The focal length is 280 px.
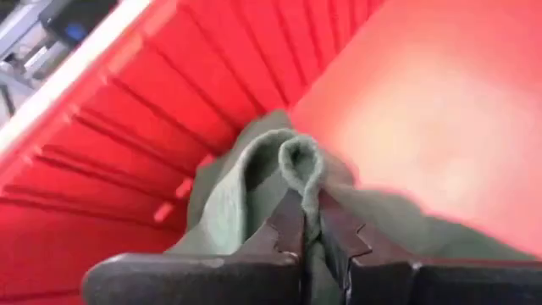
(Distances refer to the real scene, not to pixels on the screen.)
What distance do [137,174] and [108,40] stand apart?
0.109 metres

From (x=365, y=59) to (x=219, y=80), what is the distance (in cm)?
19.3

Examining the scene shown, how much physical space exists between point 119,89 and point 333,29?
0.234m

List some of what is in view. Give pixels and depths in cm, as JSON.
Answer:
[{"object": "green cloth", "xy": [253, 183], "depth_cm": 12.5}]

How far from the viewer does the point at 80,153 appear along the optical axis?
0.184 meters

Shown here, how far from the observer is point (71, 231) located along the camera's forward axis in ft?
0.684

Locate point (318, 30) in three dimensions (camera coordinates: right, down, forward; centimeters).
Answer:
(4.8, -13.2, 29.1)

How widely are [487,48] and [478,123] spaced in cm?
8.9

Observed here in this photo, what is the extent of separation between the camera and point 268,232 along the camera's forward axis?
70 millimetres

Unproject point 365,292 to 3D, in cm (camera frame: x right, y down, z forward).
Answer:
(1.7, 2.6, 5.1)

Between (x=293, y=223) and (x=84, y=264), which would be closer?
(x=293, y=223)

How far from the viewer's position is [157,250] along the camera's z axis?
0.285 metres

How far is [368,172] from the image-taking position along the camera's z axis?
0.952ft

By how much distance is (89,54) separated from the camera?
162mm

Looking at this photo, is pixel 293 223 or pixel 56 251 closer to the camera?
pixel 293 223

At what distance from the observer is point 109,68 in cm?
16.6

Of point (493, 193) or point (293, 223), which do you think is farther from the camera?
point (493, 193)

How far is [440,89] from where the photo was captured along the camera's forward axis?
0.294m
